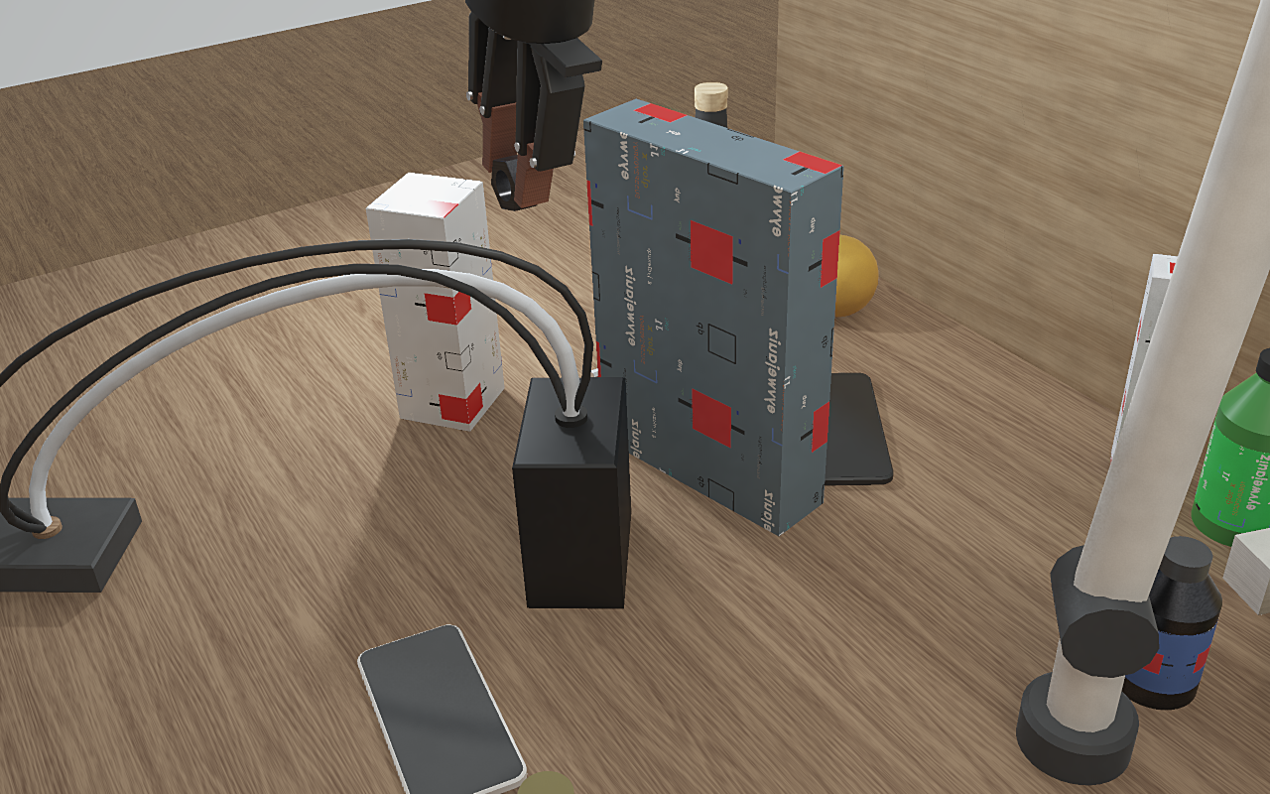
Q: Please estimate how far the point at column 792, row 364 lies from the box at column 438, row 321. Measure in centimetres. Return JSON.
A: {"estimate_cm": 32.2}
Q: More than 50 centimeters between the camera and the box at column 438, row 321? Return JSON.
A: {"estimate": true}
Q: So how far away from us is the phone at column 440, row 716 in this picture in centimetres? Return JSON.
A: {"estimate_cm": 85.1}
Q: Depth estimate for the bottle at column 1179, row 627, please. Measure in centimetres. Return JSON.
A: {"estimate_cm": 80.6}
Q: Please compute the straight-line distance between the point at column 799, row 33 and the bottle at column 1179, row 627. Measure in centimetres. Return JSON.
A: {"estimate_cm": 118.7}
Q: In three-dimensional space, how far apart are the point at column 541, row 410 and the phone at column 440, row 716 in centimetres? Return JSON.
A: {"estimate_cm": 22.3}
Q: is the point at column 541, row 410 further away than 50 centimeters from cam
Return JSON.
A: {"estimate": true}
